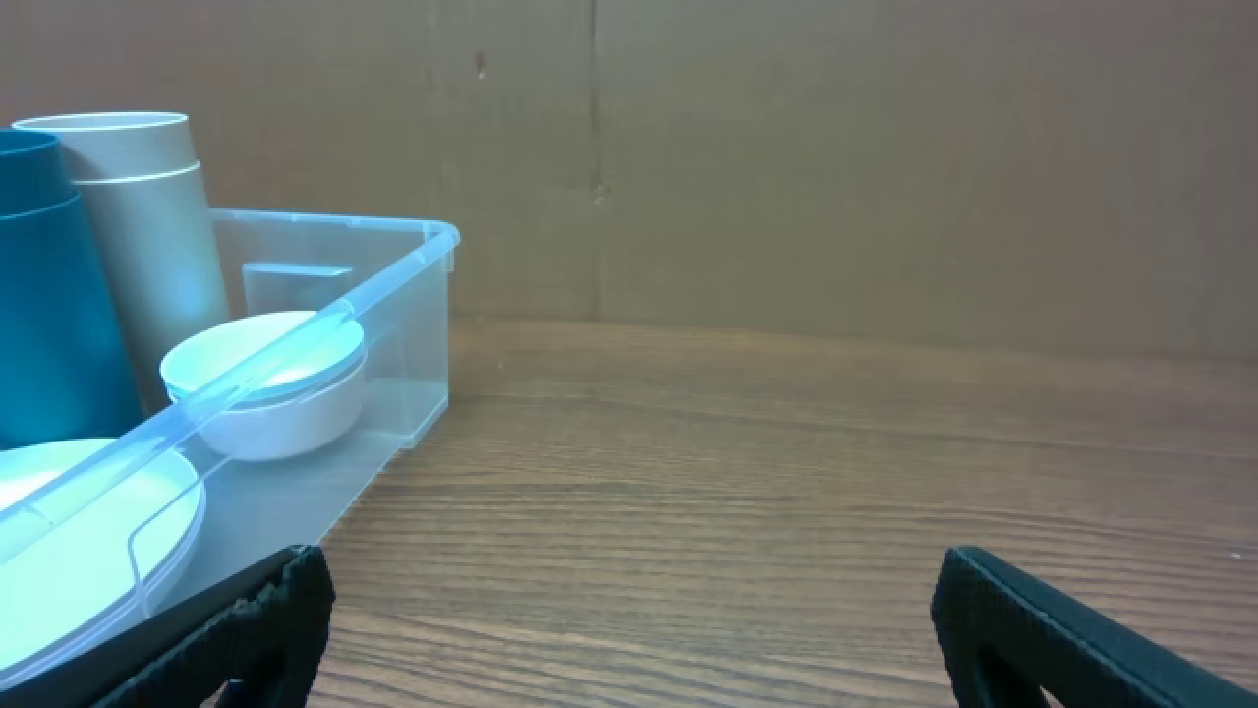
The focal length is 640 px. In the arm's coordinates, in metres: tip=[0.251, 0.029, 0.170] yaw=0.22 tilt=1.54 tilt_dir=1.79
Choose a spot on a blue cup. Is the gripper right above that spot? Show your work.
Blue cup: at (67, 380)
Spot straight below the gripper: below the picture
Offset right in the picture ~ -0.327 m
Offset up in the picture ~ 0.250 m
Picture right, in the arm's axes = (cos(yaw), sin(yaw)) = (cos(0.22), sin(0.22)) = (0.976, 0.218)
Picture up, in the arm's axes = (-sin(yaw), cos(yaw)) = (-0.218, 0.976)
Move = offset right * picture right + offset up * picture up = -0.327 * (0.976, 0.218) + 0.250 * (-0.218, 0.976) = (-0.374, 0.173) m
Goal = tip + move = (0.251, 0.029) + (-0.374, 0.173) = (-0.123, 0.202) m
Length of the move = sqrt((-0.374)**2 + 0.173**2) = 0.412 m
Lined up (within 0.02 m)? 0.412 >= 0.02, so no
